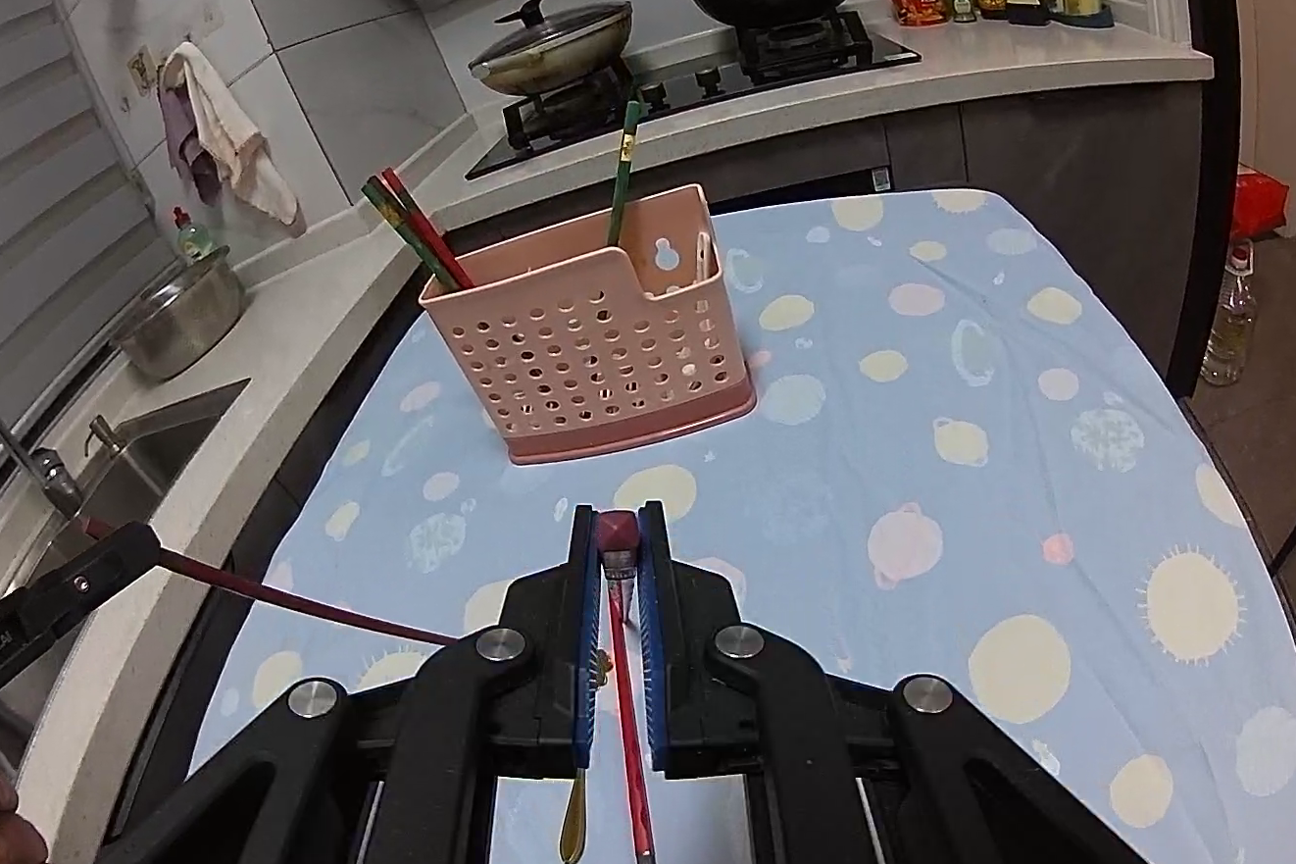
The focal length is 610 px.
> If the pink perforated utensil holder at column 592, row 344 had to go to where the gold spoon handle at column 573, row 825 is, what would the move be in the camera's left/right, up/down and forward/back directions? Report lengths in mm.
4 mm to the left, 224 mm down, 149 mm back
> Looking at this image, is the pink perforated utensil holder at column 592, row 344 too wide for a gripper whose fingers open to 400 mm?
no
